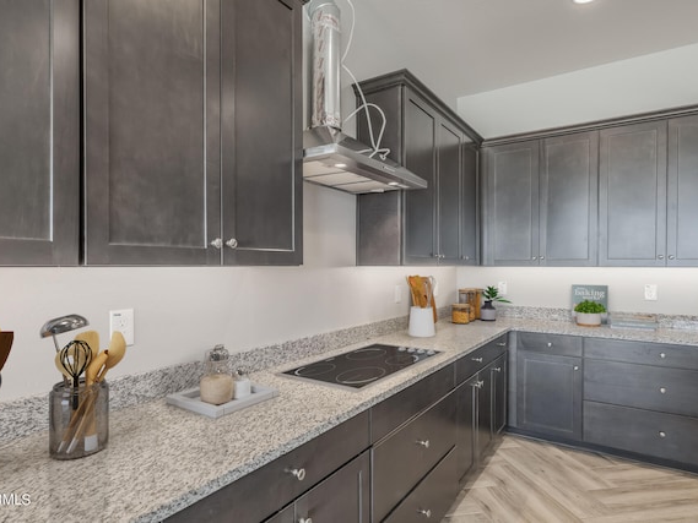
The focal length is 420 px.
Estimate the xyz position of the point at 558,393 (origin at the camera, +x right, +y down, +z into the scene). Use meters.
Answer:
(1.53, 0.97, 3.12)

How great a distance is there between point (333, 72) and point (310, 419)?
1544 mm

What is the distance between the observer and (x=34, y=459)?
1003 millimetres

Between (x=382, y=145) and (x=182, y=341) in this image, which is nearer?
(x=182, y=341)

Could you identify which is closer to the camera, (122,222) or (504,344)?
(122,222)

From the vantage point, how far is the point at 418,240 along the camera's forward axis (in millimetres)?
2566

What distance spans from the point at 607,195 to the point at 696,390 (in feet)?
4.70

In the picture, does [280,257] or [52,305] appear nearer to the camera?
[52,305]

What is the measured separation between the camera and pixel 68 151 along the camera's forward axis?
88cm

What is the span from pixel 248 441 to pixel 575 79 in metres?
3.87

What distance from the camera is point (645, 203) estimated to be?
3101 mm

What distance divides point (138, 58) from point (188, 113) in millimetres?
174

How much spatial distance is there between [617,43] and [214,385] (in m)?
3.59

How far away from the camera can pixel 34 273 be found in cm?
116

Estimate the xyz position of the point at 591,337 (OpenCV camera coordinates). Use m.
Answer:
(1.72, 0.54, 3.03)

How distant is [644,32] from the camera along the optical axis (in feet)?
9.75

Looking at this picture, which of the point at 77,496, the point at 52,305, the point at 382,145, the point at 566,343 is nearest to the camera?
the point at 77,496

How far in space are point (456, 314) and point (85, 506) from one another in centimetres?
297

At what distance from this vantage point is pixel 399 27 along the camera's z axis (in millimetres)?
2760

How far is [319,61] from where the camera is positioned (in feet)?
6.49

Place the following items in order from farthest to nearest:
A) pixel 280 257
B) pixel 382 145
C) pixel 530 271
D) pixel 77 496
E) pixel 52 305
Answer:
pixel 530 271 → pixel 382 145 → pixel 280 257 → pixel 52 305 → pixel 77 496

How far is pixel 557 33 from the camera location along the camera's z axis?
2.95 metres

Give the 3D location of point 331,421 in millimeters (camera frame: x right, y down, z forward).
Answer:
(-54, 499, 1303)
